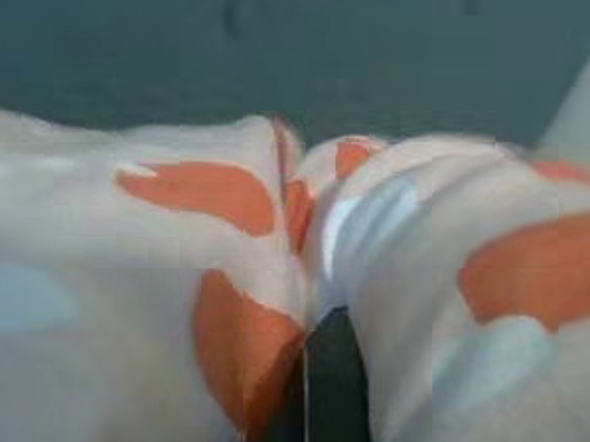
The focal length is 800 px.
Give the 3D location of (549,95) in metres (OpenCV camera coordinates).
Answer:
(0.198, -0.098, 0.621)

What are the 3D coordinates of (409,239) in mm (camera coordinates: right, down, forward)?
(14, 2, 95)

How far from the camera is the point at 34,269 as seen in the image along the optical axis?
9.3cm

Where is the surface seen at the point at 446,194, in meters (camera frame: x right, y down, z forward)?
(0.019, -0.003, 0.101)

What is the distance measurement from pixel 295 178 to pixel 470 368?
65mm

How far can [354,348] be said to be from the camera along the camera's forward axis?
0.087m

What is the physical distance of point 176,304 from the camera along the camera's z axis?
9.4 cm

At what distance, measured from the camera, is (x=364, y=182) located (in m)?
0.118

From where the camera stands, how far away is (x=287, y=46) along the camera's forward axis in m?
0.419

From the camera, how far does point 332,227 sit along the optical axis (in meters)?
0.112

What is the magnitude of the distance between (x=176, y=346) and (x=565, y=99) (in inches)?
24.05

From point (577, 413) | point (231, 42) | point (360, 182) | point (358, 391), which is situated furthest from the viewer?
point (231, 42)

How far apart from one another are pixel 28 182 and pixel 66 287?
0.027 m

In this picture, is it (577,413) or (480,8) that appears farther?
(480,8)

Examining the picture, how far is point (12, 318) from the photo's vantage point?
0.279ft

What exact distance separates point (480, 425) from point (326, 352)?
0.027 metres

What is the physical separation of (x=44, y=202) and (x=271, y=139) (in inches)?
1.74

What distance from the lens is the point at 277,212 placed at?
0.118 metres

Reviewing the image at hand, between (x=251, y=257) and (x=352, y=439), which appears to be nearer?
(x=352, y=439)

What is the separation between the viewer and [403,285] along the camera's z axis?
87mm

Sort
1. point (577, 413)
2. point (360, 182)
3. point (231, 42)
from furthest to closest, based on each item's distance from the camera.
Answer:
point (231, 42) → point (360, 182) → point (577, 413)

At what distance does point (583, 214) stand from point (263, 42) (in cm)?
34.3
